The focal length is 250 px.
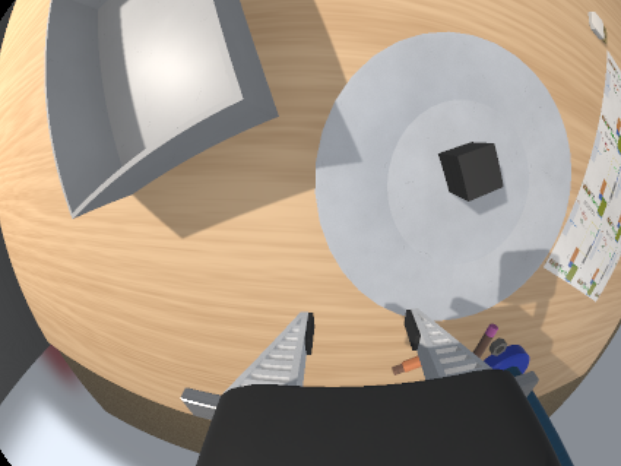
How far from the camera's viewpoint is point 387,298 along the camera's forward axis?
0.176 metres

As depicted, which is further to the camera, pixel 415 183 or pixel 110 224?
pixel 110 224

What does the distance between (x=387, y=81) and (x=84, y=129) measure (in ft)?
0.752

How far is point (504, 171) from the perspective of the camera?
0.144 metres

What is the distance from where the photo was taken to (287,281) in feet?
0.641

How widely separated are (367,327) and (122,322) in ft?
0.991

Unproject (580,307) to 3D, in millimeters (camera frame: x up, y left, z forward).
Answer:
(-108, -383, 186)

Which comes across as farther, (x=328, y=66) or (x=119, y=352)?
(x=119, y=352)

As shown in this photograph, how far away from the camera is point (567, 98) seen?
0.111 metres

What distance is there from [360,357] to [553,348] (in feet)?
1.056

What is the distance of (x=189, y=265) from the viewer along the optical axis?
199 mm

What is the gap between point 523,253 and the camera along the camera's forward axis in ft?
0.516

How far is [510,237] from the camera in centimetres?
16.1

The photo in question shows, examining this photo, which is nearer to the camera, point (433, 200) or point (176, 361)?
point (433, 200)

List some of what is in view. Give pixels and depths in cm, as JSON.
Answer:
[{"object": "marker", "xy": [485, 339], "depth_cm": 19.5}, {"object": "plug", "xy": [406, 365], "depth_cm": 21.1}, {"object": "bin", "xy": [145, 70], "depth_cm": 14.0}, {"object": "plate", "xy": [406, 189], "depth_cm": 15.8}, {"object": "block", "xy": [472, 170], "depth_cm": 12.1}]

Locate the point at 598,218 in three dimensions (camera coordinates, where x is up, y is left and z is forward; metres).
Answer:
(0.019, -0.332, 0.143)

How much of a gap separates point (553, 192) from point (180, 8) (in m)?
0.344

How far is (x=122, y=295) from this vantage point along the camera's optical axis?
0.226 meters
